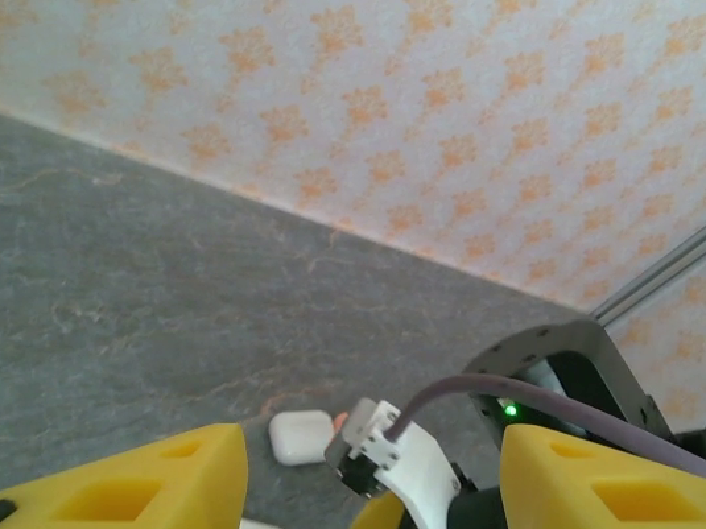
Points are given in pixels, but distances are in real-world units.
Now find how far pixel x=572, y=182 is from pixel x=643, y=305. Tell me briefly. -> Looks like 0.340 m.
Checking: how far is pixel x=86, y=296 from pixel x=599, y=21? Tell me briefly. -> Roughly 0.593 m in a straight line.
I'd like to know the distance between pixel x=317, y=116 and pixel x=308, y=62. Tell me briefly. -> Straight line: 0.067 m.
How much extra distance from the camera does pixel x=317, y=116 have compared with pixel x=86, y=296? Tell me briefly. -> By about 0.158 m.
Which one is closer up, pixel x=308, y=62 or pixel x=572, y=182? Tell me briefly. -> Pixel x=308, y=62 is closer.
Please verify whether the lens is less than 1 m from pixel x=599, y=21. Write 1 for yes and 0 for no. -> 1
